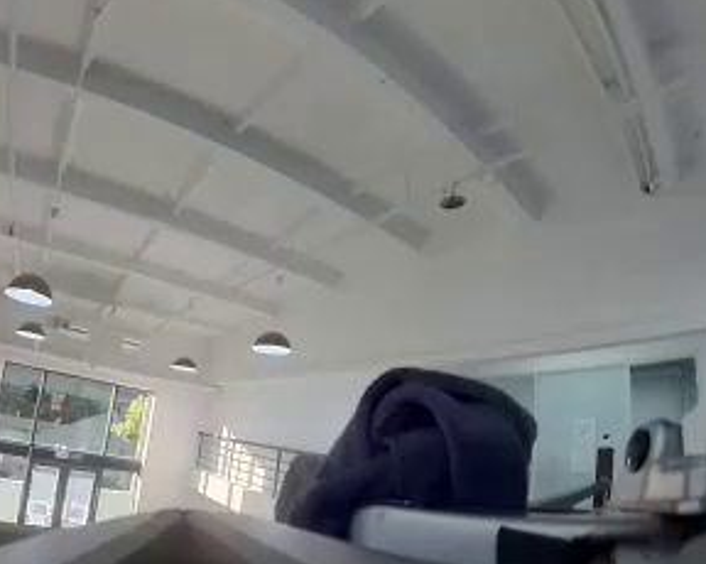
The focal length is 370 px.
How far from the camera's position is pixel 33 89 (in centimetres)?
215.7

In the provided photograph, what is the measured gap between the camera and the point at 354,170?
3675 mm

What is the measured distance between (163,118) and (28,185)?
6.579ft

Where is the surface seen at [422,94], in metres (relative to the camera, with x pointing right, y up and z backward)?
(0.533, 1.263, -2.654)

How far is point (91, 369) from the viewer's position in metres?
5.461

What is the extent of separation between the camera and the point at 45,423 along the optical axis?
186.90 inches

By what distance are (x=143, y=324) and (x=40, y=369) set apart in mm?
2160

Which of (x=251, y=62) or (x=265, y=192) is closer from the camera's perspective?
(x=251, y=62)

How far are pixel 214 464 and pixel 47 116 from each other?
20.444ft

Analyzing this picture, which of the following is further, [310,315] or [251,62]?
[310,315]

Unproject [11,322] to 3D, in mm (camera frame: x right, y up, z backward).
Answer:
(-5770, -538, -4565)

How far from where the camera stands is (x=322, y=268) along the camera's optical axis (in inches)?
206.28

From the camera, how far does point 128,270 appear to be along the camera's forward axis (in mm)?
4467

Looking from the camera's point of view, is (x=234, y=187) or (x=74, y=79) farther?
(x=234, y=187)

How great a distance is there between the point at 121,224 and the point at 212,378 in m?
3.927

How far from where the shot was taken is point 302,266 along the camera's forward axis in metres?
5.013

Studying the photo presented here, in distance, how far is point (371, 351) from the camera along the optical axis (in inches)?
191.20

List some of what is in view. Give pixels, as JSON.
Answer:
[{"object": "cloth", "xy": [437, 435]}]
